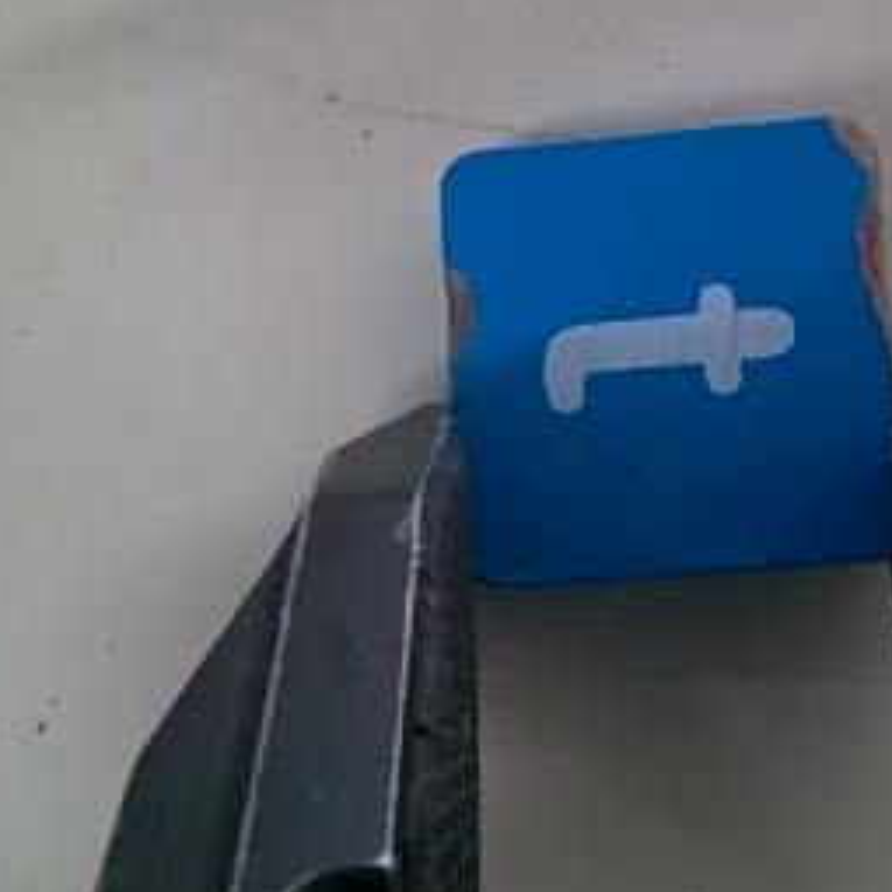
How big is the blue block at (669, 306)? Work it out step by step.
Physical span ~ 3.2 cm
Edges: (655, 133), (691, 572)
Apparent span = sqrt((691 - 655)**2 + (572 - 133)**2) = 440 px
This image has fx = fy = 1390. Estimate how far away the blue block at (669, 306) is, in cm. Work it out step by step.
Distance from the camera = focal length * physical span / apparent span = 1390 * 3.2 / 440 = 10.1 cm
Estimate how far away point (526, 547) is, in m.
0.092
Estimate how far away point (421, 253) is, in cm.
10.9
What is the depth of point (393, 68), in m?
0.113
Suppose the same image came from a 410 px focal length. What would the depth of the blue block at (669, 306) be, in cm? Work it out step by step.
Distance from the camera = focal length * physical span / apparent span = 410 * 3.2 / 440 = 3.0 cm
